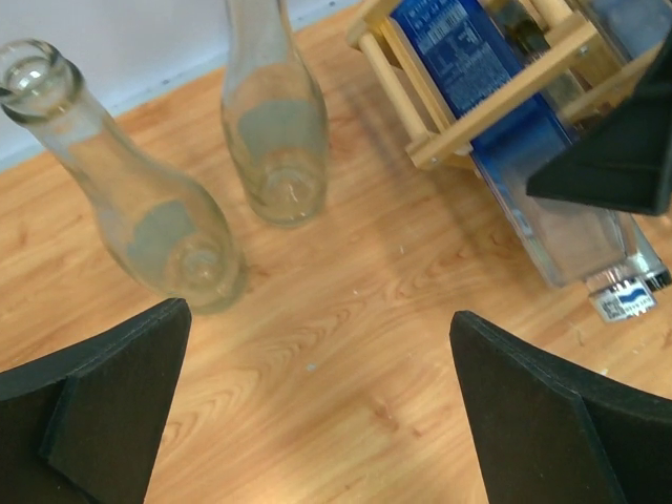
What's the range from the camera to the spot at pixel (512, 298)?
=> 44.9 centimetres.
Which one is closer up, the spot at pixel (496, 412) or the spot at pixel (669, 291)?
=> The spot at pixel (496, 412).
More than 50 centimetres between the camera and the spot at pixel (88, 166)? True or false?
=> False.
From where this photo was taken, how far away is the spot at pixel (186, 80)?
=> 51.6 centimetres.
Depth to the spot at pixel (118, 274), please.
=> 44.4 centimetres.
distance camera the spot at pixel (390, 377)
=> 42.2 centimetres.
